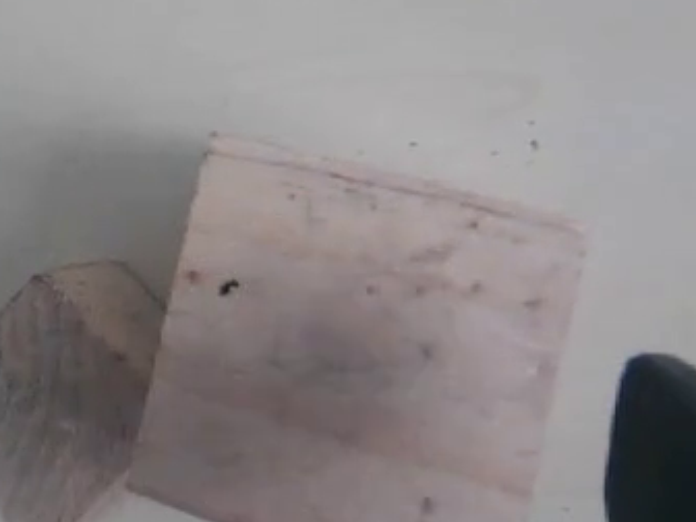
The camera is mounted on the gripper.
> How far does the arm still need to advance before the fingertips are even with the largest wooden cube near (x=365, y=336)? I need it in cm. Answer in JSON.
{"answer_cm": 3.4}
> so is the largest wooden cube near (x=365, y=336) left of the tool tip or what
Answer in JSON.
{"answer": false}
